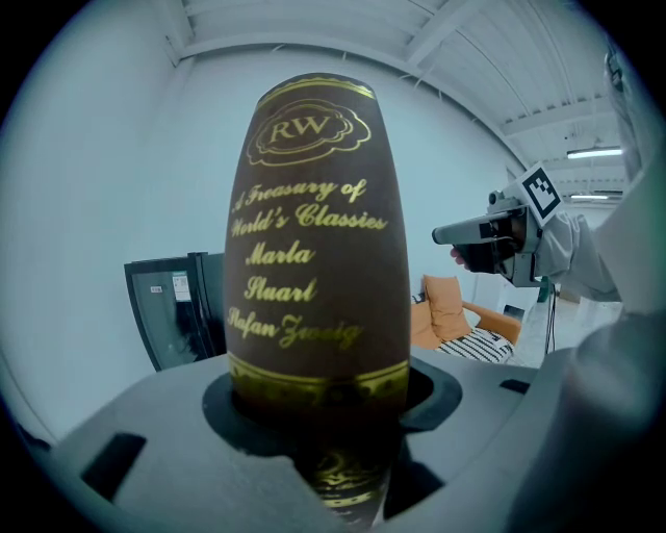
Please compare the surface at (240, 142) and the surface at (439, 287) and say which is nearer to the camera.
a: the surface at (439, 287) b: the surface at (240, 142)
b
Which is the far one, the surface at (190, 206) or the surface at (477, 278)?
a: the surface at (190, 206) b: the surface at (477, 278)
b
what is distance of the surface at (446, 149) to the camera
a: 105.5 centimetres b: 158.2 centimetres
a
